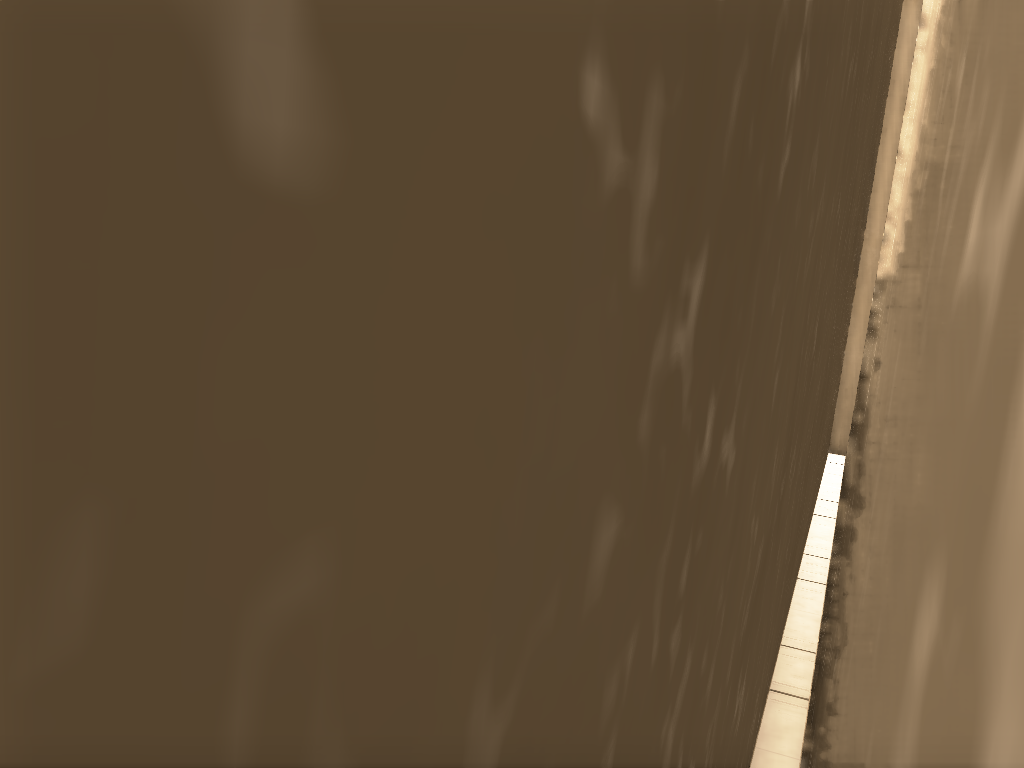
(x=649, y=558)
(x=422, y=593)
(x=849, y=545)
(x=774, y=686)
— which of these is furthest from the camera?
(x=774, y=686)

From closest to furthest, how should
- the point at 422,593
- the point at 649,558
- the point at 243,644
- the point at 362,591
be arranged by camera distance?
the point at 243,644 < the point at 362,591 < the point at 422,593 < the point at 649,558

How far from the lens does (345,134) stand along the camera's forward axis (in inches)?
4.61

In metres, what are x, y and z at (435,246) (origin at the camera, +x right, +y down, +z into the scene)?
(-0.012, -0.021, 0.146)

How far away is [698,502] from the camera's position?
18.70 inches

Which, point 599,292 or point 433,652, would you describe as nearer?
point 433,652

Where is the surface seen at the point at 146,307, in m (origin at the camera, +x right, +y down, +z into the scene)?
(-0.035, -0.007, 0.090)

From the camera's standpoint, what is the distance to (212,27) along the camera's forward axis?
3.62 inches

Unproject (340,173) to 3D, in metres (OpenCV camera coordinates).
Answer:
(-0.021, -0.026, 0.117)

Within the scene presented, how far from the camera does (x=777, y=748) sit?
167.0 cm

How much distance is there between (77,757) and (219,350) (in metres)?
0.04

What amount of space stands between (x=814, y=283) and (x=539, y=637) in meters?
0.98

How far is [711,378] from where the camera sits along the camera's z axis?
449 millimetres

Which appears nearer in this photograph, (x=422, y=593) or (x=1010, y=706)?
(x=1010, y=706)

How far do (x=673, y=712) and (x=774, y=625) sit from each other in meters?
1.22

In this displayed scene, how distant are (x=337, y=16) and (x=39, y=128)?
0.151 ft

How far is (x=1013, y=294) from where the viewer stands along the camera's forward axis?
118 millimetres

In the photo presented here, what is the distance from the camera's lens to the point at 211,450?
10.2cm

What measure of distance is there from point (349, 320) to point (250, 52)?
0.125 feet

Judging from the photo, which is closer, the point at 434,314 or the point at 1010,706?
the point at 1010,706

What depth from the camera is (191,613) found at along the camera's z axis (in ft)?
0.34

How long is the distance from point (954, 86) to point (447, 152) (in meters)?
0.27

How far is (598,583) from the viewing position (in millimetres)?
290
